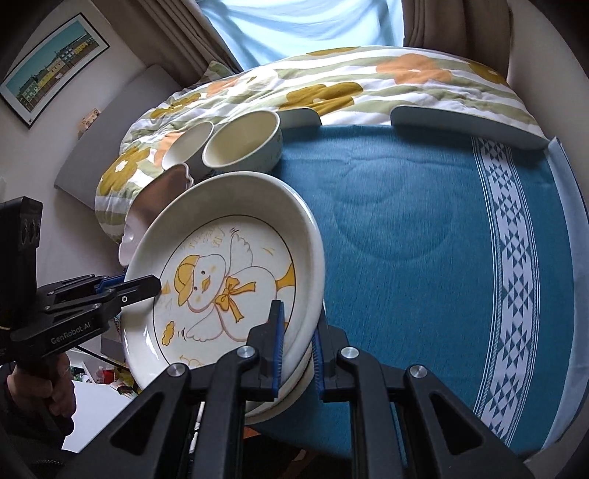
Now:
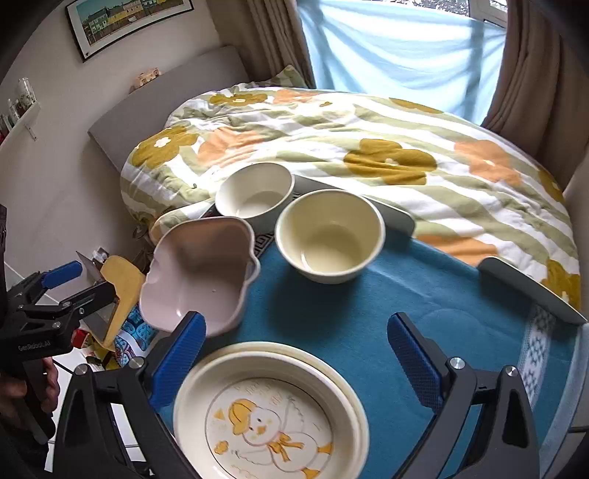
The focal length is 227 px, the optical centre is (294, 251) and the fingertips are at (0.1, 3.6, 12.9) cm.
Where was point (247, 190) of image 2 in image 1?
[186, 155]
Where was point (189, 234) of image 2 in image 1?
[149, 196]
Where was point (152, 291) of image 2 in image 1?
[129, 248]
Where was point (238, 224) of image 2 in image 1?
[178, 169]
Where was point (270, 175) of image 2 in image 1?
[199, 134]
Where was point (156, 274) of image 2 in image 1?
[129, 234]
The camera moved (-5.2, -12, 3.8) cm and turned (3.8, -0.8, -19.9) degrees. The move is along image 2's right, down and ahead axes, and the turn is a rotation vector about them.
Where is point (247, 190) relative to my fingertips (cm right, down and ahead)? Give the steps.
Match in image 1: (186, 155)
Lens distortion: too large to triangulate
Depth ≈ 34.0 cm
Right of the camera ≈ -7.4 cm
Down from the camera ≈ -9.5 cm
From the fingertips = (right, down, depth) − fingertips = (-7.4, -9.5, 34.0) − (0.1, 3.6, 12.9) = (-7.5, -13.1, 21.1) cm
Is that point where the fingertips would close? no
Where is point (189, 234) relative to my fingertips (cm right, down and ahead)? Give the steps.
Match in image 1: (149, 196)
Lens distortion: too large to triangulate
Depth ≈ 28.2 cm
Right of the camera ≈ -14.2 cm
Down from the camera ≈ -2.3 cm
From the fingertips = (right, down, depth) − fingertips = (-14.2, -2.3, 28.2) − (0.1, 3.6, 12.9) = (-14.3, -5.9, 15.3) cm
Is that point where the fingertips would close? no
